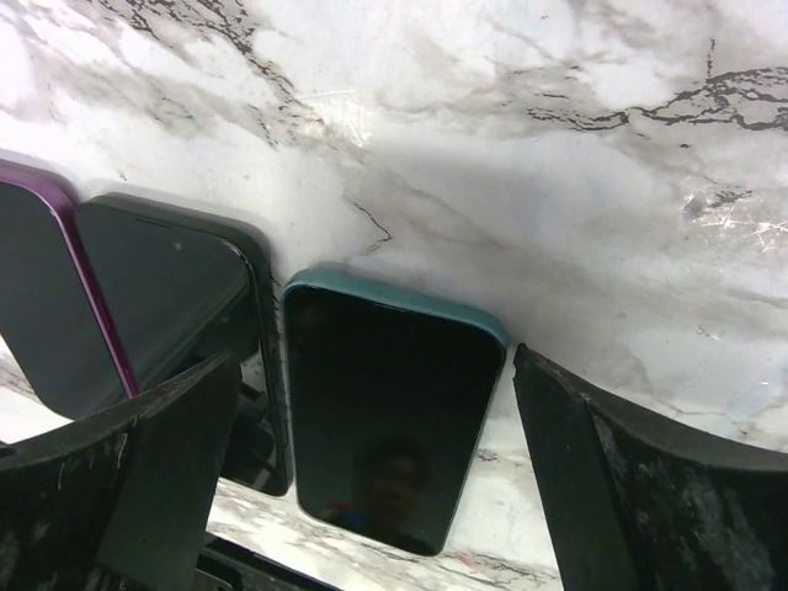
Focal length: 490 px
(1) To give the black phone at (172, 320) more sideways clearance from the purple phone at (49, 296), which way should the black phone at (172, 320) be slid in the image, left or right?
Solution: right
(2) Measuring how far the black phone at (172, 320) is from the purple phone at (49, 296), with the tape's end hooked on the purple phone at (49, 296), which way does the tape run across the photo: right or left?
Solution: right
